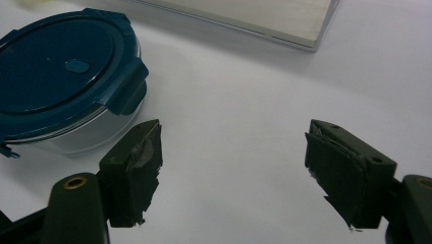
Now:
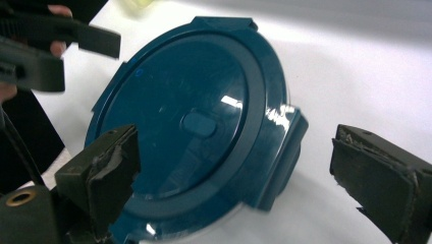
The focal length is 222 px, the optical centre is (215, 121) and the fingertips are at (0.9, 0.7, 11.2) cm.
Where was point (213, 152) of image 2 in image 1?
[85, 81]
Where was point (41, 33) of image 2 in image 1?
out of view
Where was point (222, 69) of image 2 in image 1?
[99, 38]
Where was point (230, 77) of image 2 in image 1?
[104, 43]
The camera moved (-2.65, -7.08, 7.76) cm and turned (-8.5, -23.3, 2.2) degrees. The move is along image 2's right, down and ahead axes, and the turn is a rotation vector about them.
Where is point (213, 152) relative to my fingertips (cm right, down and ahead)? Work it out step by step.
Match in image 1: (85, 81)
Lens distortion: small
Corrected for the turn = (85, 81) rotated by (8.5, 23.3, -2.2) degrees = (183, 56)
Disparity in y = 56 - 152 = -96 px
Pixels from centre = 56 - 121 = -65 px
Depth = (focal length * move down - pixels from centre * move ahead) / disparity = (222 * (-7.08) - (-65) * 7.76) / (-96) = (-1571.76 - (-504.4)) / (-96) = -1067.36 / (-96) = 11.1 cm
Right of the camera = (x - centre x) * depth / focal length = (213 - 215) * 11.1 / 222 = -0.1 cm
Down from the camera = (y - centre y) * depth / focal length = (152 - 121) * 11.1 / 222 = 1.5 cm
Offset = (right, down, depth) - fingertips = (-0.1, 1.5, 11.1) - (0.9, 0.7, 11.2) = (-1.0, 0.8, -0.1) cm
Would the fingertips close on that exact spot? yes
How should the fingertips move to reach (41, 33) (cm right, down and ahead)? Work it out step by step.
Match in image 1: out of view, so can't triangulate
Depth by eye: about 19.1 cm
Right of the camera: about -15.2 cm
Down from the camera: about -7.7 cm
Offset = (right, down, depth) - fingertips = (-15.2, -7.7, 19.1) - (0.9, 0.7, 11.2) = (-16.1, -8.4, 7.9) cm
Would the fingertips close on that exact spot? no
